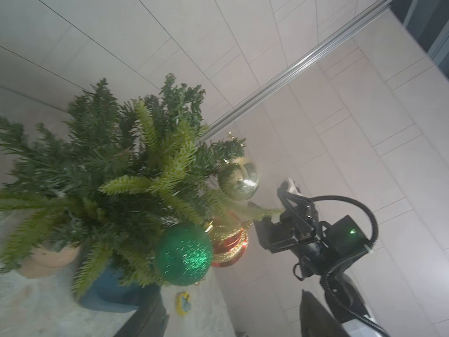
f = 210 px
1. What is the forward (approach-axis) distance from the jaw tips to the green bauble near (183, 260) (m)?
around 0.070 meters
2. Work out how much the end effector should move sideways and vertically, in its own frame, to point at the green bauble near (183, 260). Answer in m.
left: 0.044 meters / down: 0.056 meters
